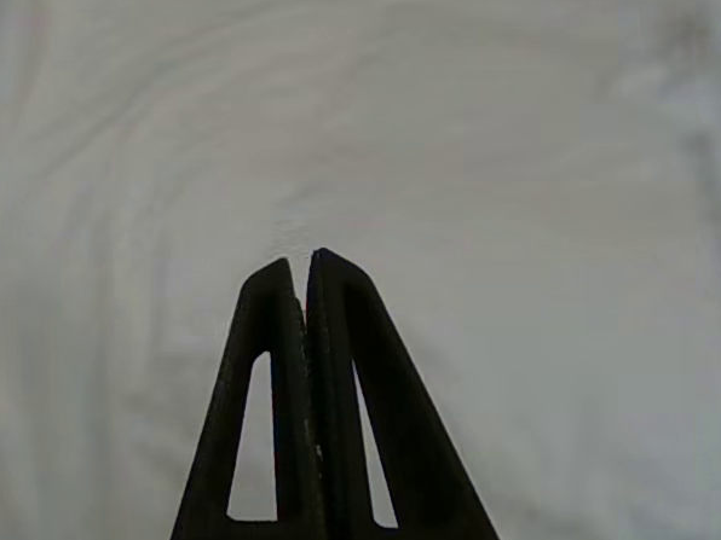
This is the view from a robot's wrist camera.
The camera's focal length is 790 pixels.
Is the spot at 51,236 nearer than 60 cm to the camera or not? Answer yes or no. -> yes
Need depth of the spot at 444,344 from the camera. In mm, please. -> 461 mm
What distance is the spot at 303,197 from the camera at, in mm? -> 524 mm
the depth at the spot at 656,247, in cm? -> 56.1 cm
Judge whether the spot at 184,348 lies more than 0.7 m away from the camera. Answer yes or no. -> no
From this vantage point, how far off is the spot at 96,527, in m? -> 0.477 m
